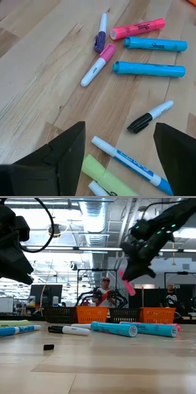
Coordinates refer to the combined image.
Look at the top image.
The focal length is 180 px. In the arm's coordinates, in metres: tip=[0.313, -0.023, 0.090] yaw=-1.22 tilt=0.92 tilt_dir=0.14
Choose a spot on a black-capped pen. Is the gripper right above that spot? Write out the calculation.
Black-capped pen: pixel (148, 116)
Spot straight below the gripper: (92, 160)
Error right in the image ≈ 0.073 m
Error up in the image ≈ 0.059 m
Image right, in the arm's axes = (cos(yaw), sin(yaw)) = (cos(-1.22), sin(-1.22)) = (0.344, -0.939)
Image up, in the arm's axes = (-sin(yaw), cos(yaw)) = (0.939, 0.344)
Move = error right × image right + error up × image up = 0.073 × (0.344, -0.939) + 0.059 × (0.939, 0.344) = (0.081, -0.048) m
New position = tip + move = (0.313, -0.023) + (0.081, -0.048) = (0.394, -0.071) m
Distance to move = √(0.081² + (-0.048)²) = 0.094 m
Lined up (within 0.02 m)? 0.094 ≥ 0.02, so no
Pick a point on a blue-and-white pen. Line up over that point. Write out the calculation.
Blue-and-white pen: pixel (128, 162)
Spot straight below the gripper: (92, 160)
Error right in the image ≈ 0.042 m
Error up in the image ≈ 0.002 m
Image right, in the arm's axes = (cos(yaw), sin(yaw)) = (cos(-1.22), sin(-1.22)) = (0.344, -0.939)
Image up, in the arm's axes = (-sin(yaw), cos(yaw)) = (0.939, 0.344)
Move = error right × image right + error up × image up = 0.042 × (0.344, -0.939) + 0.002 × (0.939, 0.344) = (0.016, -0.039) m
New position = tip + move = (0.313, -0.023) + (0.016, -0.039) = (0.329, -0.062) m
Distance to move = √(0.016² + (-0.039)²) = 0.042 m
Lined up before the move (within 0.02 m)? 0.042 ≥ 0.02, so no
